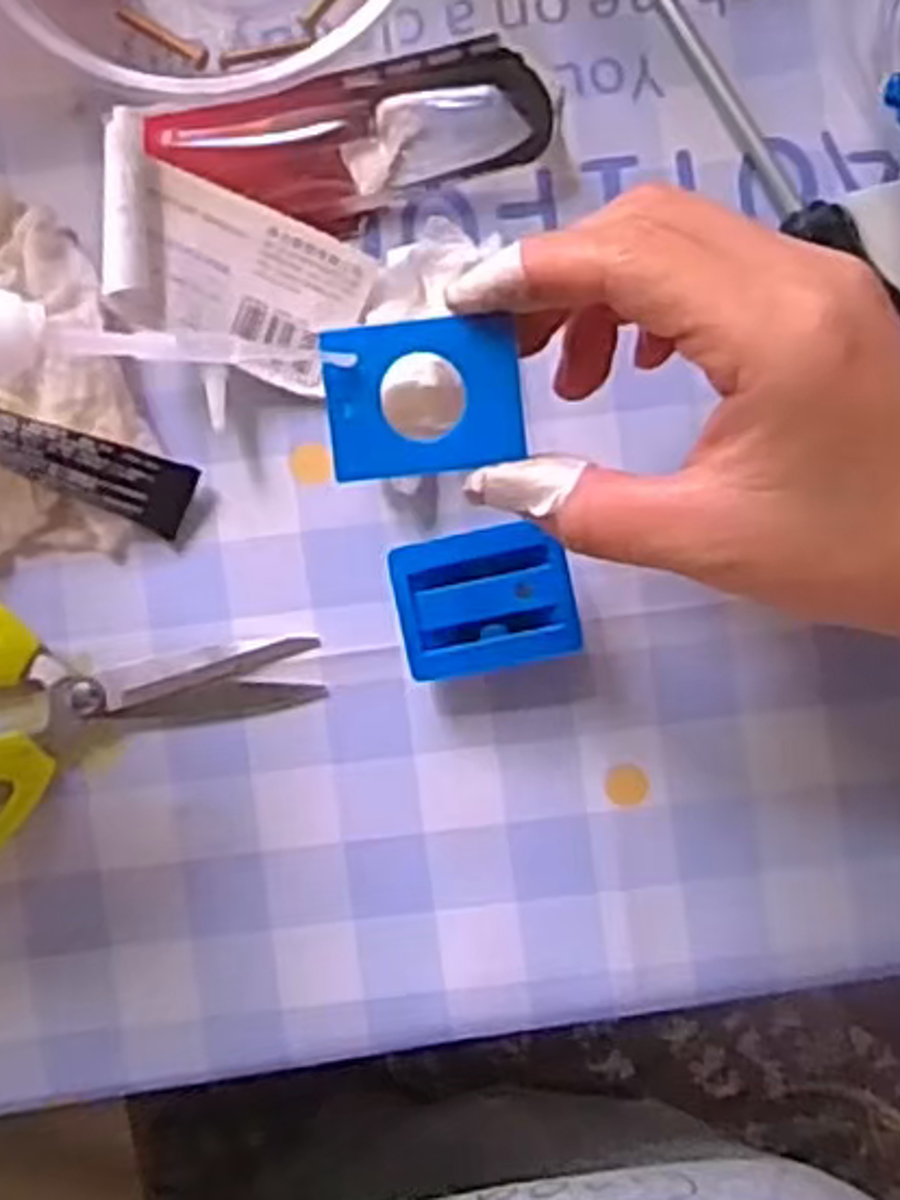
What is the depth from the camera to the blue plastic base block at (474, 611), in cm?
32.6
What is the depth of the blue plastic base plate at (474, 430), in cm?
26.7
